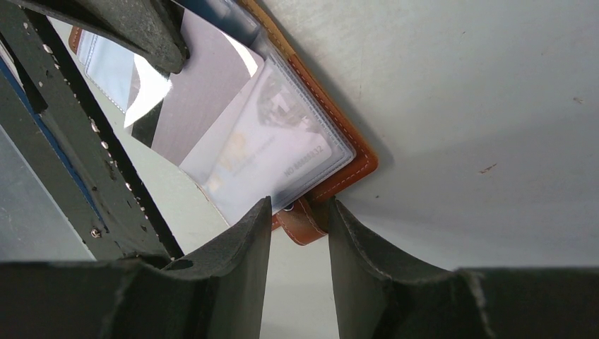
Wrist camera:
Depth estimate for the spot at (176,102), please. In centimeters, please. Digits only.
15

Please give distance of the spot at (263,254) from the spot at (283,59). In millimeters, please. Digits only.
76

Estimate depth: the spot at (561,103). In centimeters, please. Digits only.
10

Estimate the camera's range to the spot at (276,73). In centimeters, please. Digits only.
12

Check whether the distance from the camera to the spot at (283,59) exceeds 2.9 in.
Yes

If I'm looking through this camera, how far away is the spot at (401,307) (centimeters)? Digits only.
5

